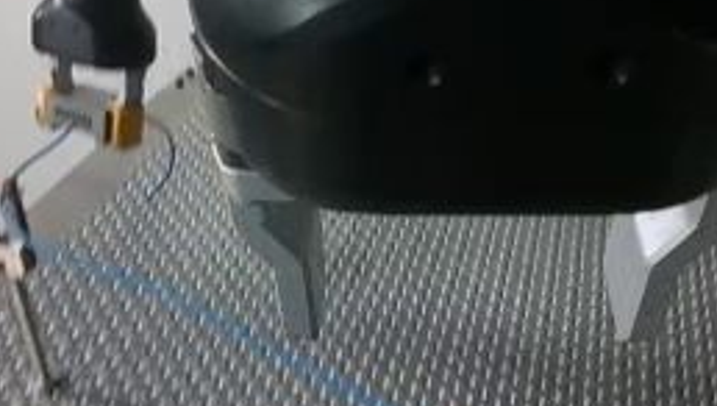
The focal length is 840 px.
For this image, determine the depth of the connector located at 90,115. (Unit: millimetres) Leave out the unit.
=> 577
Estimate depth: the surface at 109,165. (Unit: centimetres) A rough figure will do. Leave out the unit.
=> 84
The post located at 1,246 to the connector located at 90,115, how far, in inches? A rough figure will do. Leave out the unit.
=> 4
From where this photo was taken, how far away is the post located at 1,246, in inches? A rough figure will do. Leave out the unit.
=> 20
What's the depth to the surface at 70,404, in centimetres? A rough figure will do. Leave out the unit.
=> 57
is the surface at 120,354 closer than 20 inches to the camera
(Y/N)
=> N
